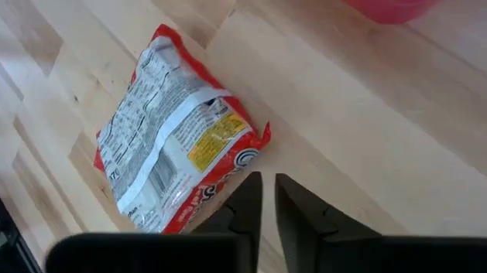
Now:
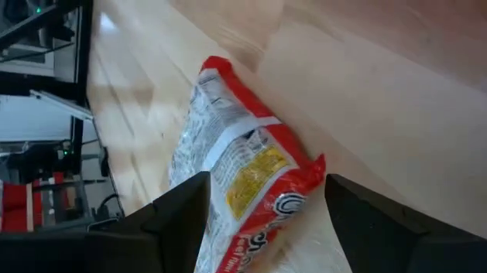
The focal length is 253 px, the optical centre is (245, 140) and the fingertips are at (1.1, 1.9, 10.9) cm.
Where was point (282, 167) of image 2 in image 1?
[243, 129]
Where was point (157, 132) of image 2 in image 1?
[66, 94]
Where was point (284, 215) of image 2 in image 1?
[239, 167]
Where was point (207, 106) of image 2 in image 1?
[168, 72]
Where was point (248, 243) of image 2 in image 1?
[202, 194]
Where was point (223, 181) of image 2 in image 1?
[186, 140]
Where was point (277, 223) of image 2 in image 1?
[230, 175]
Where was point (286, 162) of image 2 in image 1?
[245, 125]
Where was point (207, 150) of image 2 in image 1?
[167, 113]
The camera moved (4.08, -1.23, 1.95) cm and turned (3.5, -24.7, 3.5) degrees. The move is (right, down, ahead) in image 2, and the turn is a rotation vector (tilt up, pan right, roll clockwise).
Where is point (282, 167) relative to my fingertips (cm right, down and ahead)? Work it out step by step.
In image 1: (243, 129)
Lens distortion: small
Without the rotation = (243, 129) rotated by (-3.5, 24.7, -3.5) degrees = (359, 141)
Parallax in x = 359 - 282 = 77 px
Pixels from centre = 359 - 245 = 114 px
Depth = (focal length * move right - pixels from centre * move ahead) / parallax = (253 * 4.08 - 114 * 1.95) / 77 = (1032.24 - 222.3) / 77 = 809.94 / 77 = 10.5 cm
Right of the camera = (x - centre x) * depth / focal length = (282 - 245) * 10.5 / 253 = 1.5 cm
Down from the camera = (y - centre y) * depth / focal length = (167 - 140) * 10.5 / 253 = 1.1 cm
From the fingertips = (right, down, depth) - fingertips = (1.5, 1.1, 10.5) - (1.1, 1.9, 10.9) = (0.4, -0.8, -0.4) cm
Between the fingers? yes
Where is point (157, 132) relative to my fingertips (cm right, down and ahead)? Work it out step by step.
In image 1: (66, 94)
Lens distortion: small
Without the rotation = (66, 94) rotated by (-3.5, 24.7, -3.5) degrees = (197, 122)
Parallax in x = 197 - 157 = 40 px
Pixels from centre = 197 - 245 = -48 px
Depth = (focal length * move right - pixels from centre * move ahead) / parallax = (253 * 4.08 - (-48) * 1.95) / 40 = (1032.24 - (-93.6)) / 40 = 1125.84 / 40 = 28.1 cm
Right of the camera = (x - centre x) * depth / focal length = (157 - 245) * 28.1 / 253 = -9.8 cm
Down from the camera = (y - centre y) * depth / focal length = (132 - 140) * 28.1 / 253 = -0.9 cm
From the fingertips = (right, down, depth) - fingertips = (-9.8, -0.9, 28.1) - (1.1, 1.9, 10.9) = (-10.9, -2.8, 17.2) cm
Between the fingers? no
